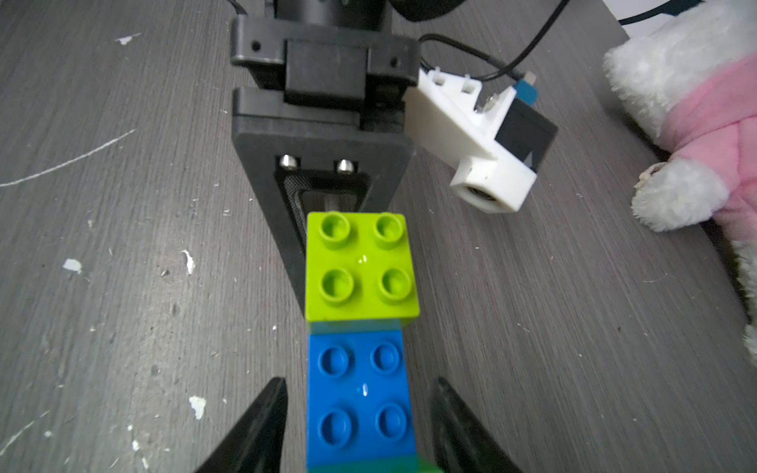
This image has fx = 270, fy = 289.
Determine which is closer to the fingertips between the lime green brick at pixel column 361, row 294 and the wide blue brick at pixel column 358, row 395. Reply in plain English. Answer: Go with the wide blue brick.
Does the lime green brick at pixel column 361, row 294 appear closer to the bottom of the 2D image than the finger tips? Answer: No.
